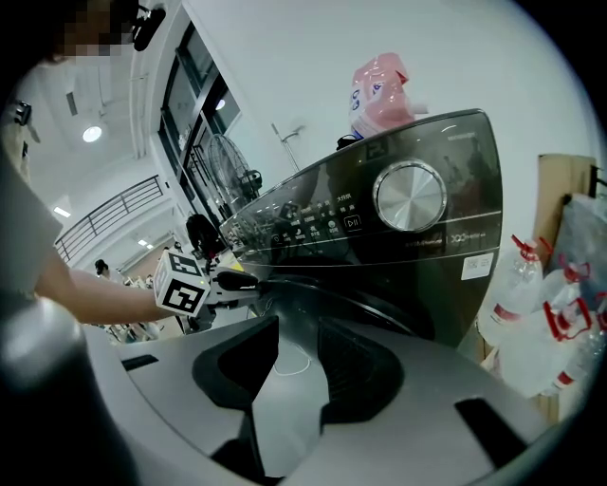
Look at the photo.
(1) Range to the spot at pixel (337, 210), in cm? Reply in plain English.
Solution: From the lens, the spot at pixel (337, 210) is about 15.9 cm away.
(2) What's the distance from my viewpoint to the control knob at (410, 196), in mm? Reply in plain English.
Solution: The control knob at (410, 196) is at a depth of 100 mm.
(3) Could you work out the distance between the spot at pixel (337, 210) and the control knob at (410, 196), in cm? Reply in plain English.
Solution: The straight-line distance between the spot at pixel (337, 210) and the control knob at (410, 196) is 7.7 cm.
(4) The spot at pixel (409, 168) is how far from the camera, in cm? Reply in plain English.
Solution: The spot at pixel (409, 168) appears at a camera distance of 9.2 cm.
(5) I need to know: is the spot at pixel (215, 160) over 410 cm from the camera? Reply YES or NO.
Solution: NO
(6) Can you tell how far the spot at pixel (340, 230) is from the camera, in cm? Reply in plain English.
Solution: The distance between the lens and the spot at pixel (340, 230) is 17.0 cm.
